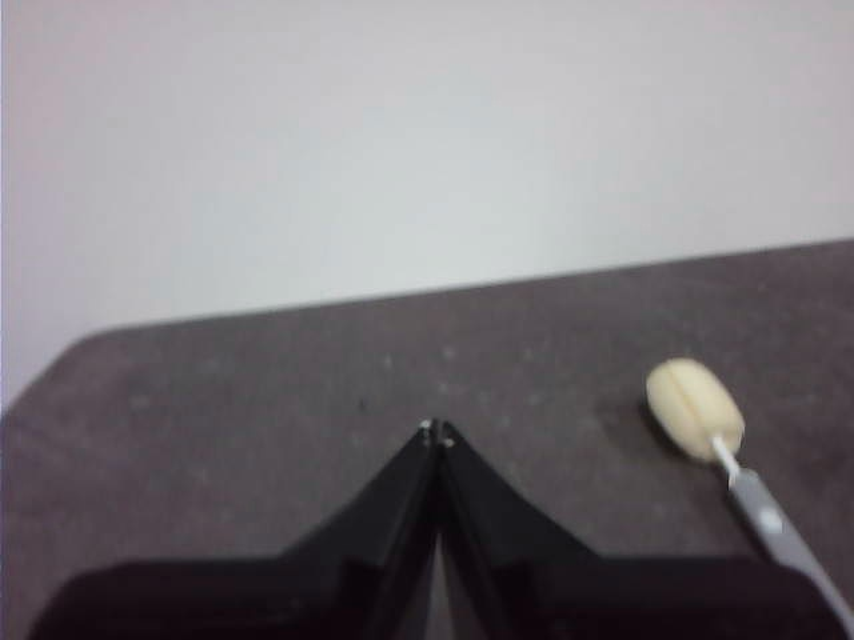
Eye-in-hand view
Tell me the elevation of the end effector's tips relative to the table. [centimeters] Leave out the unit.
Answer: 20.6
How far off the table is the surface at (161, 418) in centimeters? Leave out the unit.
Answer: 0.0
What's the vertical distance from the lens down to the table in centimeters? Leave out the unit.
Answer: 28.2
